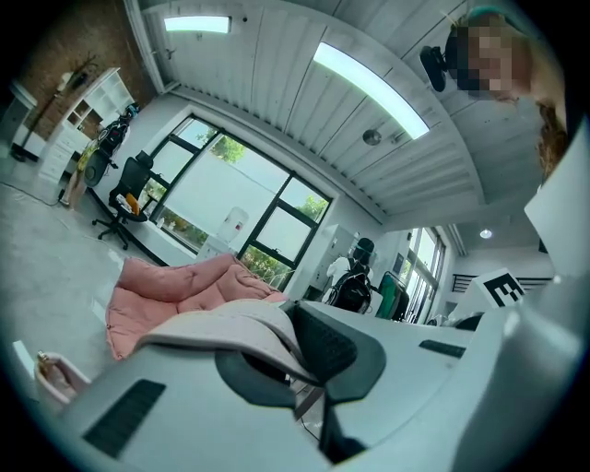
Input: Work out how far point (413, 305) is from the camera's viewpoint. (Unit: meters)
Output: 3.51 m
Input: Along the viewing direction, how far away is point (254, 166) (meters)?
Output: 2.45 m
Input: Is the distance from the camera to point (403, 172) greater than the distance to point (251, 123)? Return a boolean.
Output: False
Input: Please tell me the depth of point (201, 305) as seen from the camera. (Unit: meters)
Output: 0.72 m
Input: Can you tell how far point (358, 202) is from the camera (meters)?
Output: 2.58 m
